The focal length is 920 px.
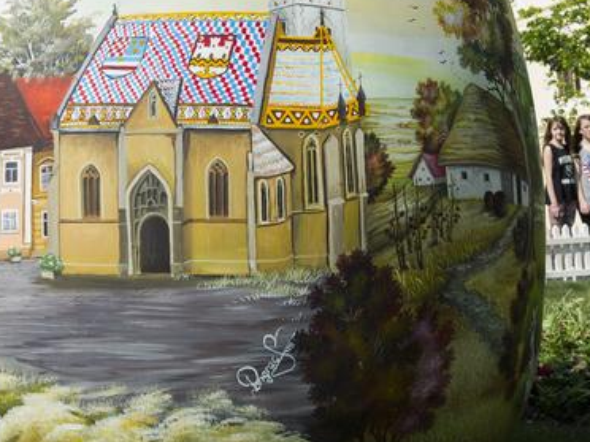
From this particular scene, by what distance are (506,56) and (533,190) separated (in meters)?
0.51

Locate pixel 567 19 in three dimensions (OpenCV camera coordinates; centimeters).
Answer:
(919, -685, 3120)

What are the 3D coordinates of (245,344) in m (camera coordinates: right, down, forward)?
(-0.15, 0.35, 2.75)

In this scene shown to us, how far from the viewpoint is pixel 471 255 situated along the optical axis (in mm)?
3055

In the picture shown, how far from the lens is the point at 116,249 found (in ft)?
9.10

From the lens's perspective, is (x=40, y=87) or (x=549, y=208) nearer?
(x=40, y=87)

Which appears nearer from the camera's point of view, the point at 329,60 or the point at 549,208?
the point at 329,60

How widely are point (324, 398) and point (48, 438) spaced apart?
0.83 m

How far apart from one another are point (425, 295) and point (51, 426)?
1201 millimetres

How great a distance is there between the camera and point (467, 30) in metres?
3.14

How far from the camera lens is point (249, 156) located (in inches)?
109

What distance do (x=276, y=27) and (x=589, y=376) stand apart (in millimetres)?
4190

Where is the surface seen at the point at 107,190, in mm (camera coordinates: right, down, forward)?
(-576, -94, 2797)

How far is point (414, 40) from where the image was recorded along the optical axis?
116 inches

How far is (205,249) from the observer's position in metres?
2.77

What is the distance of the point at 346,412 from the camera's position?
2.90 metres

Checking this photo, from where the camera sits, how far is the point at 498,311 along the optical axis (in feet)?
10.5

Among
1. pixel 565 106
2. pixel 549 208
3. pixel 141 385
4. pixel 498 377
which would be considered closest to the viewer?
pixel 141 385

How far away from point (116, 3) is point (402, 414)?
5.11 feet

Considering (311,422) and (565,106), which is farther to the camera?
(565,106)

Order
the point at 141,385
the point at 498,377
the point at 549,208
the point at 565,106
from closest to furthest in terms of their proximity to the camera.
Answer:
the point at 141,385
the point at 498,377
the point at 549,208
the point at 565,106

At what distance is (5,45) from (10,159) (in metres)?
0.37

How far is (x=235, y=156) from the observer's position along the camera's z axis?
278cm
